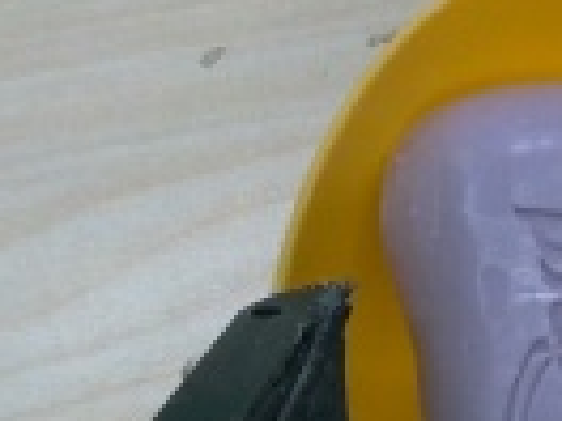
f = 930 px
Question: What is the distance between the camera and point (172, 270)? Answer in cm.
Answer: 17.3 centimetres

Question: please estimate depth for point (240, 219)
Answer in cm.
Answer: 17.3 centimetres

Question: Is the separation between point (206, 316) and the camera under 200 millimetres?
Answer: yes

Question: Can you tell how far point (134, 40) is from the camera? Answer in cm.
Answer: 18.7 centimetres

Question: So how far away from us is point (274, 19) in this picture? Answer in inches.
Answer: 7.1 inches

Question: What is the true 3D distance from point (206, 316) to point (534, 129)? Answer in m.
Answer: 0.081 metres

